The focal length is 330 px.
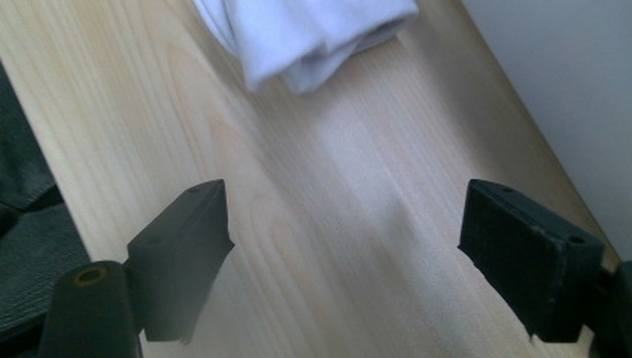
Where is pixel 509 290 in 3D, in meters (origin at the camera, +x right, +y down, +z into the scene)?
(0.047, 0.027, 0.078)

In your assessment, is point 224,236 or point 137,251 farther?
point 224,236

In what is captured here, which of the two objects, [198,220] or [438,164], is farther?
[438,164]

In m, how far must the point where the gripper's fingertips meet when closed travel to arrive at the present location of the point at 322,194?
0.027

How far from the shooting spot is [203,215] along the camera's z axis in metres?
0.081

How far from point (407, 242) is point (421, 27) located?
98mm

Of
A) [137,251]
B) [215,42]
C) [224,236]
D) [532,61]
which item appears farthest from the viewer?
[215,42]

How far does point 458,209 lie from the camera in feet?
0.452

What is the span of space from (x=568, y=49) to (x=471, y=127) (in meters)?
0.043

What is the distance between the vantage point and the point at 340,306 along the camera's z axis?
0.433ft

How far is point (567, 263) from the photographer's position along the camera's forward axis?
2.49 inches

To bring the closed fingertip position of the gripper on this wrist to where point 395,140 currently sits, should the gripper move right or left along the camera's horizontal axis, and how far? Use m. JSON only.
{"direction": "right", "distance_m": 0.026}

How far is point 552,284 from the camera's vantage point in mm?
65

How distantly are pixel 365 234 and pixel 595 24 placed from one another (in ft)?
0.335

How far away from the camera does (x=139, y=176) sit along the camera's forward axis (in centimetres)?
13.9

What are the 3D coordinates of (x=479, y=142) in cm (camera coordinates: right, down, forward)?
(7.2, -1.6, 14.2)

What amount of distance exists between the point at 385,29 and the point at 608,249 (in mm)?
131

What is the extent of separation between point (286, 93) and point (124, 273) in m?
0.102

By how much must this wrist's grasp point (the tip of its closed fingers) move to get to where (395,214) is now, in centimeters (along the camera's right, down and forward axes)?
(2.5, 0.8, 2.5)

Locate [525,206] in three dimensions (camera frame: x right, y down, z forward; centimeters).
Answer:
(5.1, 0.7, 7.8)

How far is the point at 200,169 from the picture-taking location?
140 mm

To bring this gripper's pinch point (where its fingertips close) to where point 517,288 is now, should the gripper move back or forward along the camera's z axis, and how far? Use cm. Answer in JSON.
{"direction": "back", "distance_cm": 3.7}

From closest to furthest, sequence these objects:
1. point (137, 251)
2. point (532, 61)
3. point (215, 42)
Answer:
point (137, 251)
point (532, 61)
point (215, 42)

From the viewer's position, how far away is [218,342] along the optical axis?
0.130 meters

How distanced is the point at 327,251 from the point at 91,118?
0.119 meters

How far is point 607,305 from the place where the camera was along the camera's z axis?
0.060m

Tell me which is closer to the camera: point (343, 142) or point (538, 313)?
point (538, 313)
